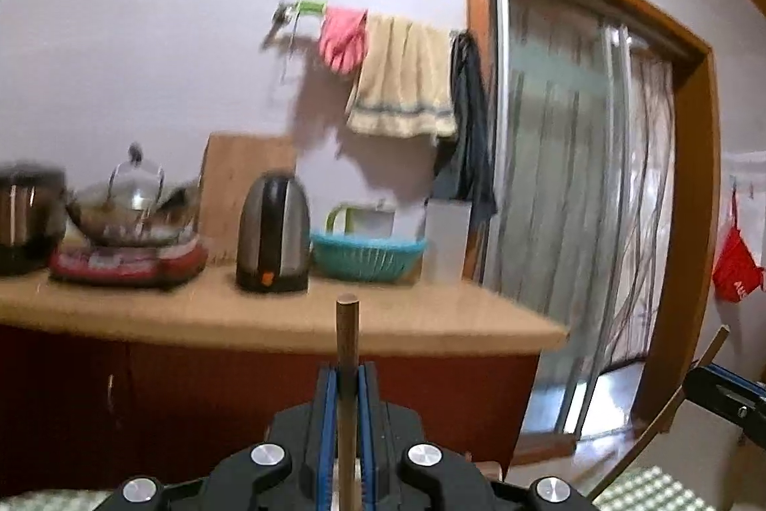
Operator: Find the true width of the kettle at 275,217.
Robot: ~13.6 cm
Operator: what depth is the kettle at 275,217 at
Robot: ~72.8 cm
